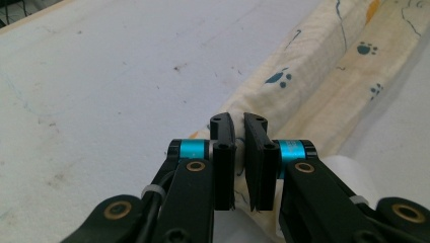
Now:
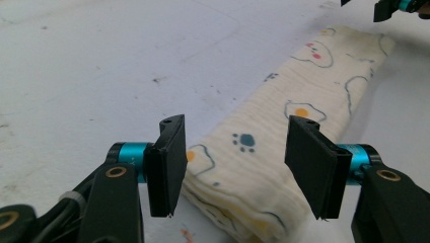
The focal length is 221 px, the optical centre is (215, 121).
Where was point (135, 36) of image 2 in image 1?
[157, 27]
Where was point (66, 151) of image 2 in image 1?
[99, 143]
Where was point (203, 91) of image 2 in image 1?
[223, 74]
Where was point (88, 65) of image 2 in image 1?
[116, 61]
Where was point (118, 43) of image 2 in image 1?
[141, 36]
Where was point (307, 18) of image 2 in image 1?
out of view
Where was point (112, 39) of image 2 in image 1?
[136, 34]
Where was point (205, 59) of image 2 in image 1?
[226, 39]
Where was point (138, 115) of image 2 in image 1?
[160, 105]
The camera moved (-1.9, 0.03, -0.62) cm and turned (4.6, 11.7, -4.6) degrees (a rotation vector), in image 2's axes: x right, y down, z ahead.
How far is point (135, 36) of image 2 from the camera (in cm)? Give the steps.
In image 1: (157, 27)
Lens distortion: small
Corrected for the turn = (157, 27) rotated by (-4.6, -11.7, 4.6) degrees = (116, 35)
Shift in x = 116 - 135 = -19 px
Pixels from centre = 116 - 215 = -99 px
Depth = (focal length · move right - pixels from centre · move ahead) / shift = (221 · (-1.9) - (-99) · (-0.62)) / (-19) = (-419.9 - 61.38) / (-19) = -481.28 / (-19) = 25.3 cm
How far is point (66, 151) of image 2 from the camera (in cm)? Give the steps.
In image 1: (99, 143)
Lens distortion: small
Corrected for the turn = (99, 143) rotated by (-4.6, -11.7, 4.6) degrees = (29, 153)
Shift in x = 29 - 66 = -37 px
Pixels from centre = 29 - 215 = -186 px
Depth = (focal length · move right - pixels from centre · move ahead) / shift = (221 · (-1.9) - (-186) · (-0.62)) / (-37) = (-419.9 - 115.32) / (-37) = -535.22 / (-37) = 14.5 cm
